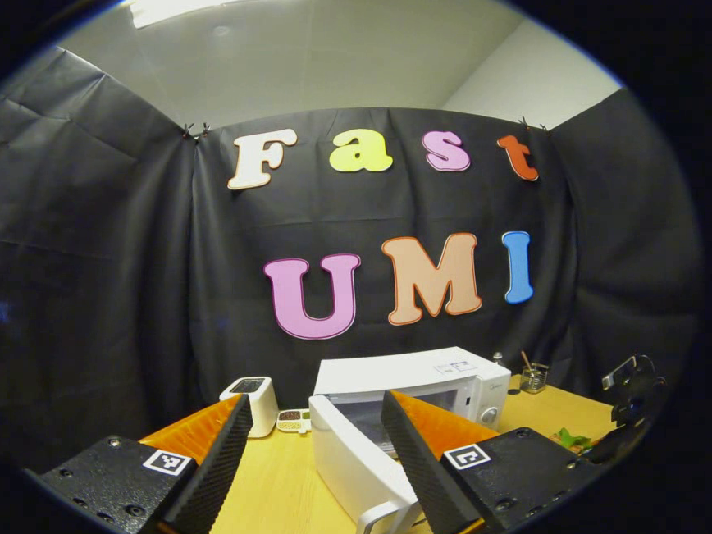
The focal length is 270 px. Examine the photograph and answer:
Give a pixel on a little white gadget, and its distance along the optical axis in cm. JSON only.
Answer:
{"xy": [294, 422], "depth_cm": 61.5}

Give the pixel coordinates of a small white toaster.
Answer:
[254,403]

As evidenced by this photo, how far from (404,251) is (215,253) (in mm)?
640

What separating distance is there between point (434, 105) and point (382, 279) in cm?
152.8

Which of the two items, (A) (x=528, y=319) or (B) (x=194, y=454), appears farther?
(A) (x=528, y=319)

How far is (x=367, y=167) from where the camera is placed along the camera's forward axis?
89.4 centimetres

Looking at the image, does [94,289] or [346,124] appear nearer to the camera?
[94,289]

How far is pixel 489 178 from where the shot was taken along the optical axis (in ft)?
2.948

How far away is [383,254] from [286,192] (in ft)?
1.361

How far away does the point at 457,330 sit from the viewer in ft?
2.653

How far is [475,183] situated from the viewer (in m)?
0.891

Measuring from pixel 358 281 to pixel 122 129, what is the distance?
98.0 centimetres

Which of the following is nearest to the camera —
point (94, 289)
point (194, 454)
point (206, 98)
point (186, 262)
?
point (194, 454)

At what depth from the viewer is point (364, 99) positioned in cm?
126.9

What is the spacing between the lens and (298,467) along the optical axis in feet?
1.343

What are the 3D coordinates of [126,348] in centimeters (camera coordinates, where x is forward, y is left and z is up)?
(42.8, 55.1, -22.6)

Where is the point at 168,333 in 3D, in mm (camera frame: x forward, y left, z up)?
(619, 558, -228)

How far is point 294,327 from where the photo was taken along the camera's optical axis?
785mm

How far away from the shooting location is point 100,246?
1.356 feet
